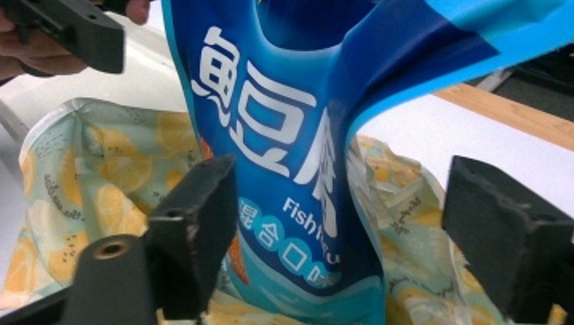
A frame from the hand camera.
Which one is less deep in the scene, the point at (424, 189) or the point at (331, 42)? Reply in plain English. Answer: It's the point at (331, 42).
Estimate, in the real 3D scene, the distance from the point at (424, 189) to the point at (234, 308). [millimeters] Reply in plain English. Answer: roughly 135 mm
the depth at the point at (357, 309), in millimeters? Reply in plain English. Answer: I'd estimate 164 mm.
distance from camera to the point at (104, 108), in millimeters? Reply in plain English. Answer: The camera is 221 mm from the point at (104, 108).
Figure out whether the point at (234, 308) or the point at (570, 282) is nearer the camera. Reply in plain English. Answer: That's the point at (570, 282).
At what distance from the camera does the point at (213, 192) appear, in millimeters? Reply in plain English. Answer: I'd estimate 79 mm.
